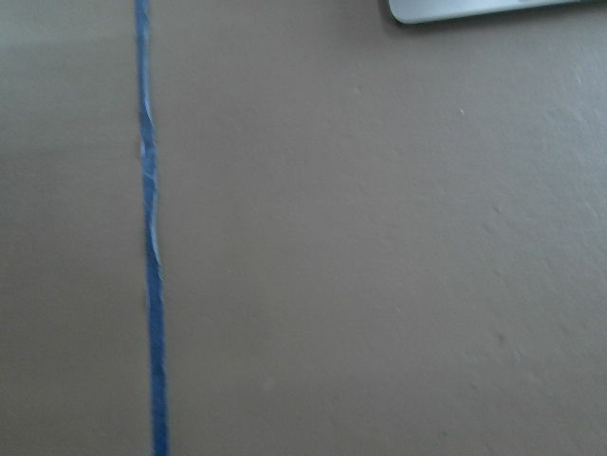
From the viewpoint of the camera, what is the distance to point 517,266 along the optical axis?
0.28m

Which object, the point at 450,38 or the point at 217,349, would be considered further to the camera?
the point at 450,38

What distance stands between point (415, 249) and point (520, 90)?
0.13 m

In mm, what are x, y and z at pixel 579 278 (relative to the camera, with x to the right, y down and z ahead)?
(175, 31, 280)

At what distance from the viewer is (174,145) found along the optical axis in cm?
28.8

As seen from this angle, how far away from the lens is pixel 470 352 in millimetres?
274

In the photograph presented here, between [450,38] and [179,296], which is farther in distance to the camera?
[450,38]

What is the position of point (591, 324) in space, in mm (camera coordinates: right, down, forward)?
(181, 59, 277)

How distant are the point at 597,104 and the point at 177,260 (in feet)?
0.97

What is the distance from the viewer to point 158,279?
27.8cm

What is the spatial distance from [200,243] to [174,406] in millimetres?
100

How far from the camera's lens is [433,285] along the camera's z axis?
0.915ft

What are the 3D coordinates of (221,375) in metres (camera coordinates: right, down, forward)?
(-0.051, 0.089, 0.272)

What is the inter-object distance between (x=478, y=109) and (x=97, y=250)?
26.4 centimetres

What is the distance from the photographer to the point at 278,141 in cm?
28.9

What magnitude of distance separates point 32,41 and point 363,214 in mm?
251

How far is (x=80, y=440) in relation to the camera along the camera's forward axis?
267 mm

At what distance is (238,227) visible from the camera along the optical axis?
11.12 inches

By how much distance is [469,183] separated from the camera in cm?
28.7

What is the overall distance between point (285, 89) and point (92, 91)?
128 millimetres
